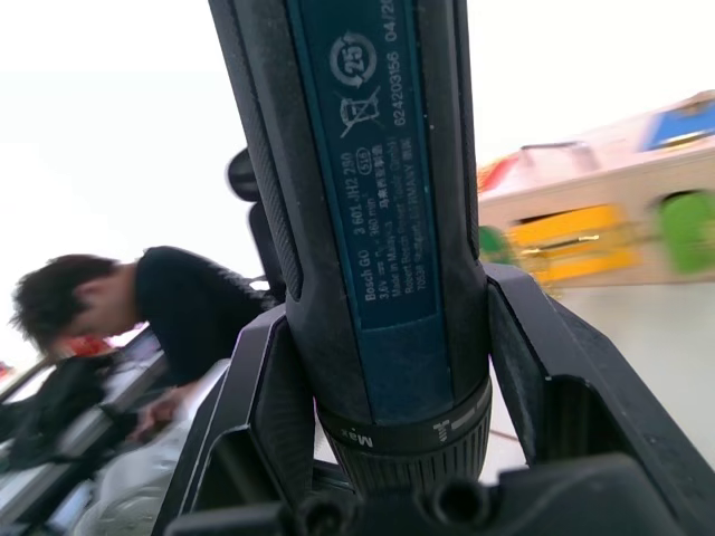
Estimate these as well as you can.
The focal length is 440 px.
Ranking the spot at (x=674, y=178) and the spot at (x=632, y=472) by depth, the farther comes out as the spot at (x=674, y=178).
Looking through the camera, the spot at (x=475, y=337) is about 7.6 centimetres away.
Measured from the camera, the closer of the spot at (x=436, y=200) and the spot at (x=324, y=408) is the spot at (x=436, y=200).
Between the spot at (x=324, y=408) and the spot at (x=256, y=172), the distance is 4.6 centimetres.
The straight-line distance between the spot at (x=674, y=178) and the spot at (x=436, y=200) is 37.6 centimetres.
From the lens, the spot at (x=256, y=172) is about 6.6 centimetres away.
